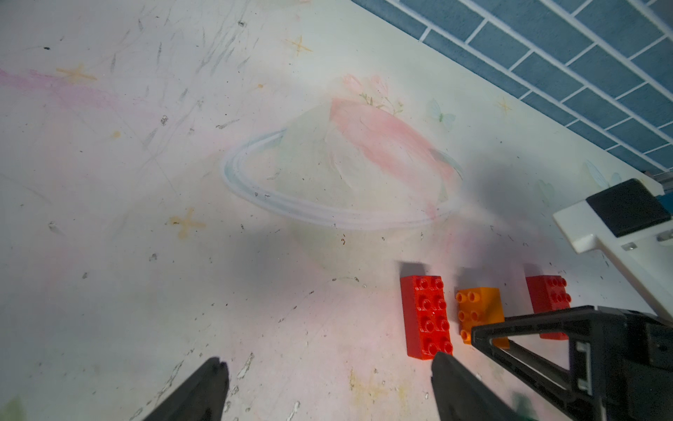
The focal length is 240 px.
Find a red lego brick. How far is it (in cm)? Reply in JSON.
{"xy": [424, 304], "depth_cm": 20.2}
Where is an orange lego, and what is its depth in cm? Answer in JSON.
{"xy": [480, 306], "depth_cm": 20.9}
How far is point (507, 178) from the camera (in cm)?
31.9
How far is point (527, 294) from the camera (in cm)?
27.2
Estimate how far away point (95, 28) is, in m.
0.19
